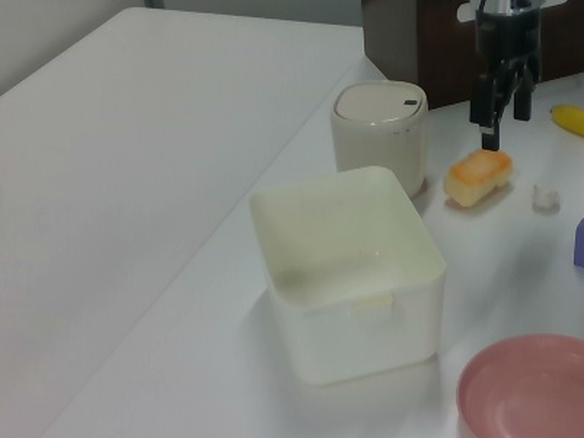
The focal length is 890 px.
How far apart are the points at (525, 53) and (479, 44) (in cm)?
5.4
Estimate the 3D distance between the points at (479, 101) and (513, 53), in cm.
6.6
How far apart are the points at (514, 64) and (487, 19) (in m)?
0.074
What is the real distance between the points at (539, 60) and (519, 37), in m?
0.113
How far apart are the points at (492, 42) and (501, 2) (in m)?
0.053
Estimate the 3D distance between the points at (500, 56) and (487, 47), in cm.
1.9
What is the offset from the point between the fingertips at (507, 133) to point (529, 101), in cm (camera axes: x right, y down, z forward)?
2.9, -4.2, 1.0
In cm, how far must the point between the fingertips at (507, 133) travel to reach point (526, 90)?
6.0
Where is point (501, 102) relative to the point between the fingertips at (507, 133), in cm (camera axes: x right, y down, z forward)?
-1.8, -2.9, -6.8
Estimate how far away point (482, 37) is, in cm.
103.2
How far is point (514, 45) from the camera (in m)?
1.017
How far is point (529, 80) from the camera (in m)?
1.093
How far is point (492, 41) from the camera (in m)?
1.022
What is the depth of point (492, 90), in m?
1.023
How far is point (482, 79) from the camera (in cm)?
102.0
